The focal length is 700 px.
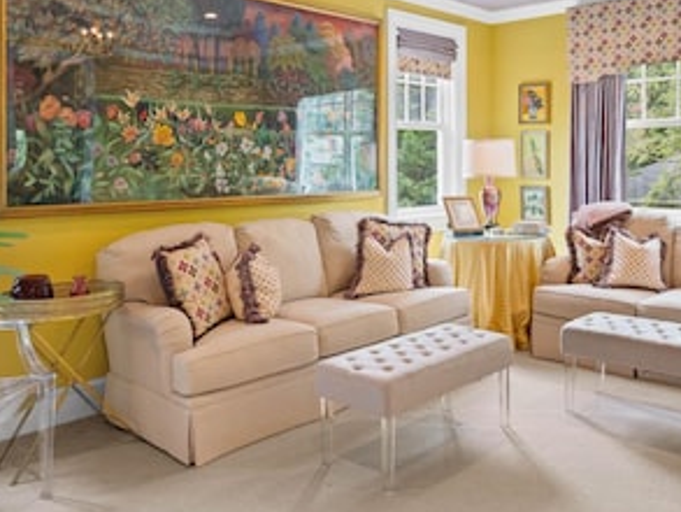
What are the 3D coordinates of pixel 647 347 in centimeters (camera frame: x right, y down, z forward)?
(152, 45, 338)

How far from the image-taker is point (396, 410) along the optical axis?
301 cm

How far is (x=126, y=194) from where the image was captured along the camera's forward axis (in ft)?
13.4

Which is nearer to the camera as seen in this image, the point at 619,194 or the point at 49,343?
the point at 49,343

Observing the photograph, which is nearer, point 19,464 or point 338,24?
point 19,464

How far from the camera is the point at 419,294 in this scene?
4503 millimetres

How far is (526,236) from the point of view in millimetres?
5123

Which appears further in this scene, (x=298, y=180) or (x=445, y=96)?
(x=445, y=96)

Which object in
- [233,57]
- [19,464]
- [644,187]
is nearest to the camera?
[19,464]

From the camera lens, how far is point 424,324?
439 centimetres

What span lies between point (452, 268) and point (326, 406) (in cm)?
199

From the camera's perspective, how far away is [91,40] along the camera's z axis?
387 centimetres

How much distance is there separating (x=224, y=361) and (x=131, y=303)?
685 mm

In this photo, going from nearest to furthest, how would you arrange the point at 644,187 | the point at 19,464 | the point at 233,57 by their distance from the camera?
the point at 19,464 < the point at 233,57 < the point at 644,187

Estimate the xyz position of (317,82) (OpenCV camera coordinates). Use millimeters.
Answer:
(-152, -1230, 4906)

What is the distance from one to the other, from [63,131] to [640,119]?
4.11m

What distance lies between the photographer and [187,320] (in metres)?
3.57

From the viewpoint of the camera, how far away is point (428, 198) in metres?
5.99

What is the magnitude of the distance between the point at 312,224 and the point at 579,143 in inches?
95.6

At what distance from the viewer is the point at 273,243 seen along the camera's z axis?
14.3 feet

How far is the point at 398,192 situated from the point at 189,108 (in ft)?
6.52

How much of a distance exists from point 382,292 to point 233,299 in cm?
103

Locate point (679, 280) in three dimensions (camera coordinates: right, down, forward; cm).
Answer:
(229, 17, 452)
